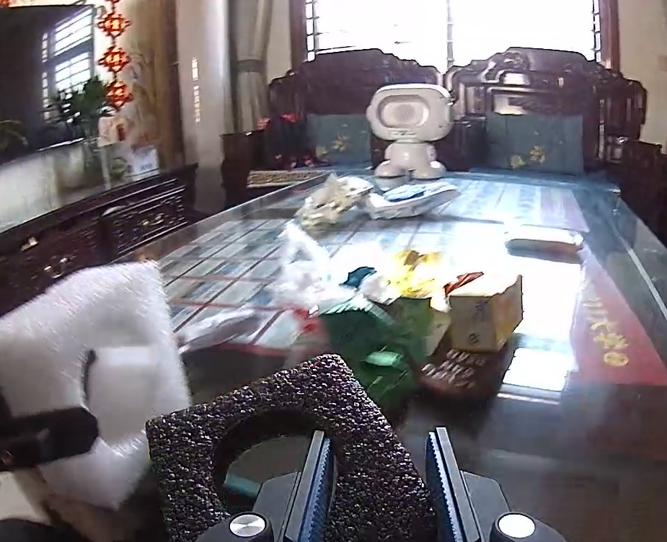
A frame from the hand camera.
If you measured from the camera, would the spot at pixel 242,136 or the spot at pixel 385,200 be closer? Answer in a sentence.
For the spot at pixel 242,136 versus the spot at pixel 385,200, closer to the camera is the spot at pixel 385,200.
Work out which of the spot at pixel 604,218 and the spot at pixel 171,124 is closer to the camera. Answer in a sentence.
The spot at pixel 604,218 and the spot at pixel 171,124 differ in depth, and the closer of them is the spot at pixel 604,218.
How far does the spot at pixel 242,136 sit from the spot at pixel 171,124 in mm? Answer in a sentence.
The distance separating the spot at pixel 171,124 and the spot at pixel 242,136 is roughly 821 mm.
What distance is the spot at pixel 82,481 from the camera at in mm? Answer in a sentence.
From the viewpoint of this photo, the spot at pixel 82,481 is 136 mm away.
